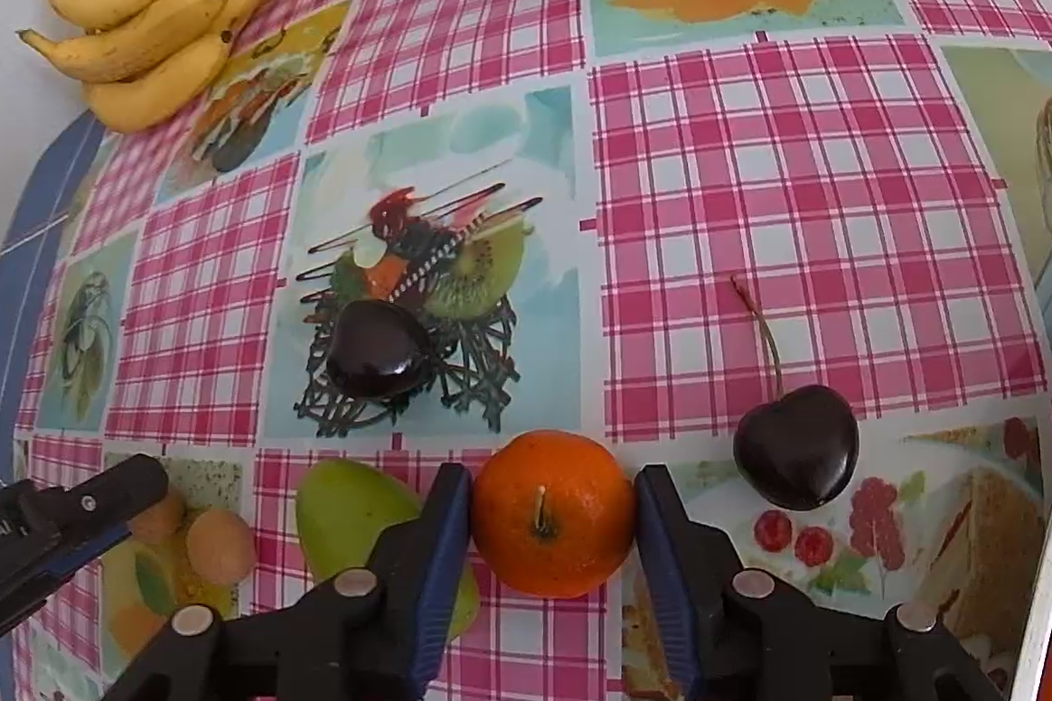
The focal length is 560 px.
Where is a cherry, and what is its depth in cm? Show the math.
Pixel: (382, 350)
Edge pixels: (370, 399), (392, 304)
Apparent size = √((392 − 370)² + (399 − 304)²) = 98 px
Physical size ≈ 2.7 cm
Distance from the camera = focal length × physical size / apparent size = 560 × 2.7 / 98 = 15.4 cm
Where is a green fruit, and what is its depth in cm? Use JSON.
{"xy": [347, 501], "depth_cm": 12.1}
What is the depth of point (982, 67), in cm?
13.0
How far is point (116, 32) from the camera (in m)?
0.243
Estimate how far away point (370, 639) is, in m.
0.068
